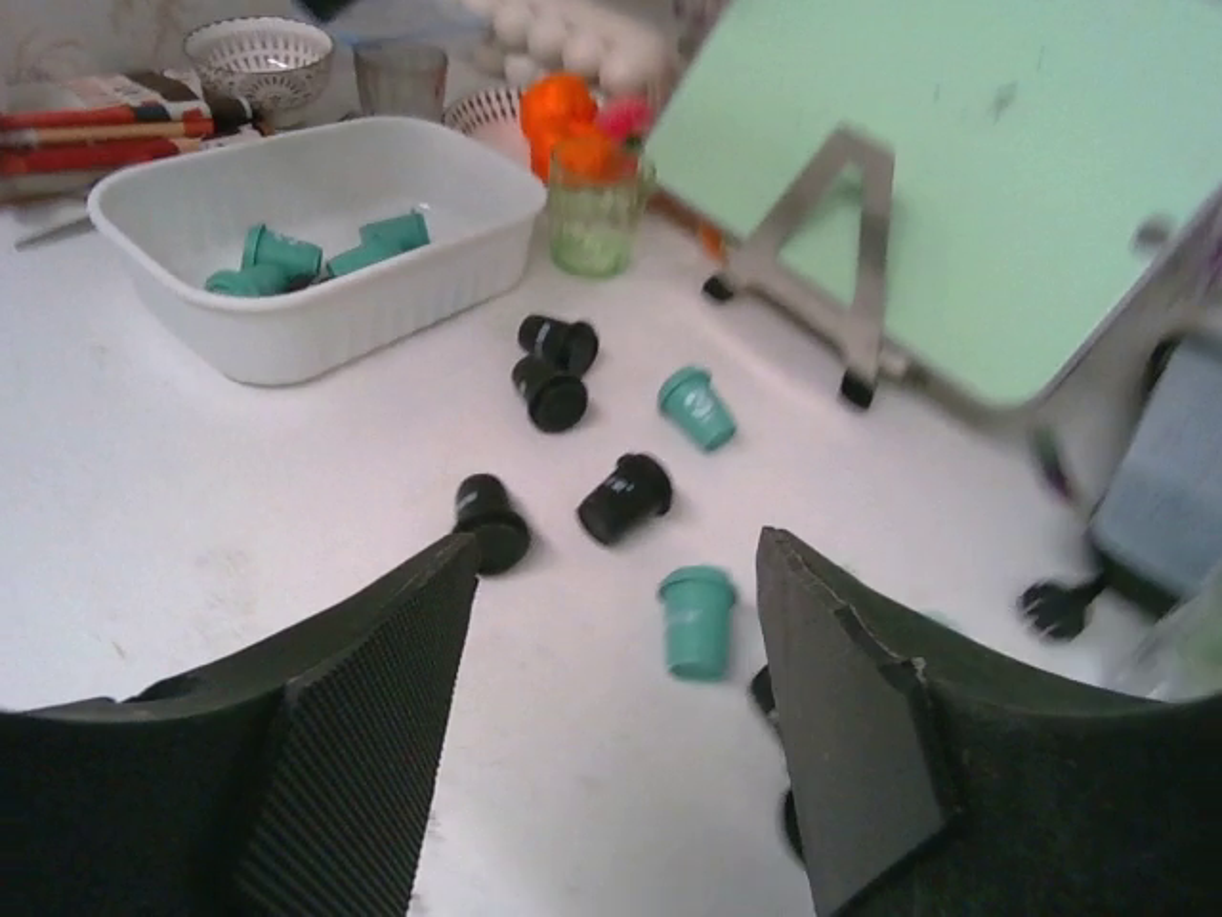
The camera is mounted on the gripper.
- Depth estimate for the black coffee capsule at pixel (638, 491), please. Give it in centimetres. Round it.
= 36
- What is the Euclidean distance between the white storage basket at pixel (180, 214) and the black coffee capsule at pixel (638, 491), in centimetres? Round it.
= 33
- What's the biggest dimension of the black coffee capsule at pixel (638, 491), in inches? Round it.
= 2
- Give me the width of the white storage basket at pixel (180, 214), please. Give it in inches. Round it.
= 9
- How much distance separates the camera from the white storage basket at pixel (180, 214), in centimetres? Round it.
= 45
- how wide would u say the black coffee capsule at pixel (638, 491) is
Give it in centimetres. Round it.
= 3
